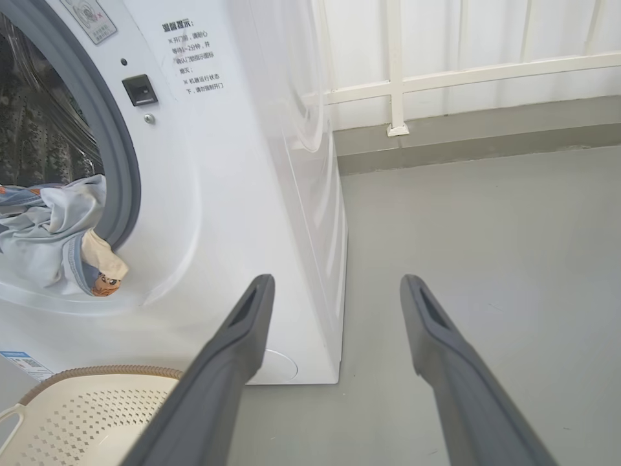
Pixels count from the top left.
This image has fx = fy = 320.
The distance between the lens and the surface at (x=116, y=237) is 34.7 centimetres.
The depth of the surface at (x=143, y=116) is 26.2 centimetres.
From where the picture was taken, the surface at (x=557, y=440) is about 36.1 centimetres away.
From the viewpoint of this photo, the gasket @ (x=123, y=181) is 30.2 centimetres away.
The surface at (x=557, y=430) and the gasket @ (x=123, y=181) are 56.8 centimetres apart.
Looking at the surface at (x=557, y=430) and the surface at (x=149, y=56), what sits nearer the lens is the surface at (x=149, y=56).
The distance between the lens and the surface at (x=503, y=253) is 60.9 centimetres.
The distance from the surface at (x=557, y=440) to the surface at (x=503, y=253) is 33.8 centimetres.
